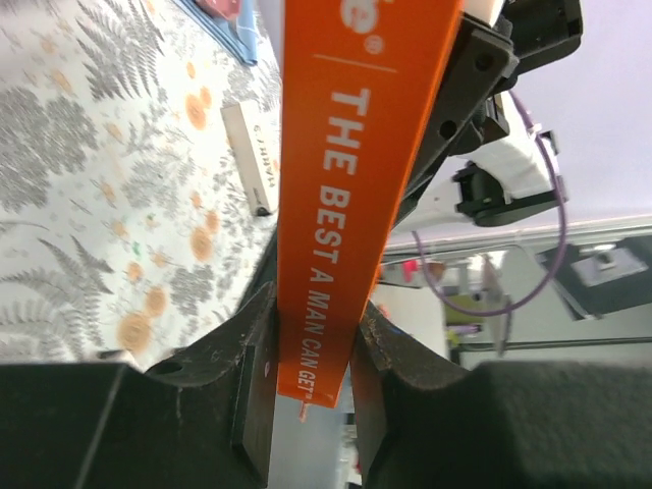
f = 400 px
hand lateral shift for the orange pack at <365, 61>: 0.9cm right.
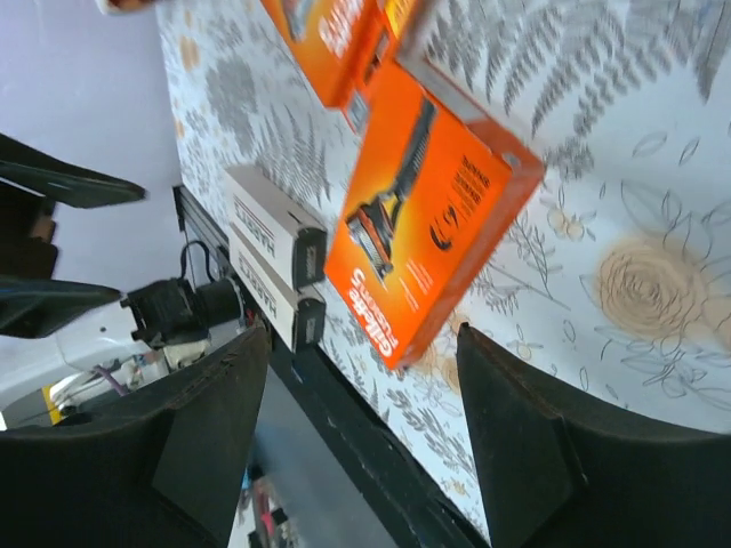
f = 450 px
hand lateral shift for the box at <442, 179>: 4.0cm right.
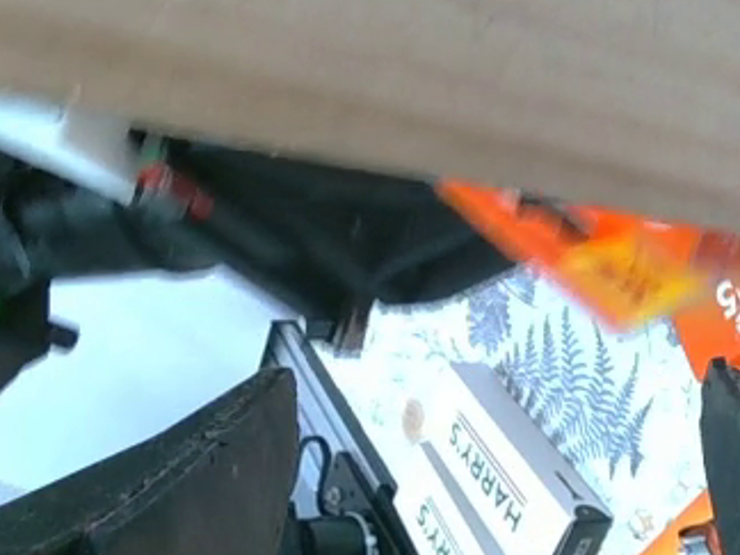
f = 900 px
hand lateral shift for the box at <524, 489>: 1.0cm right.
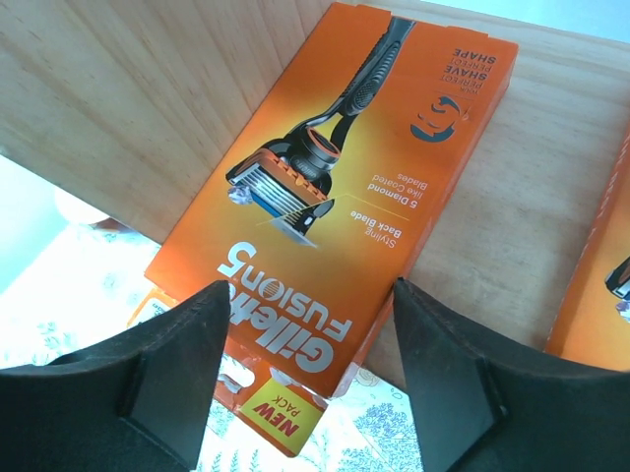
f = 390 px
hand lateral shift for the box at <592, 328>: 9.5cm right.
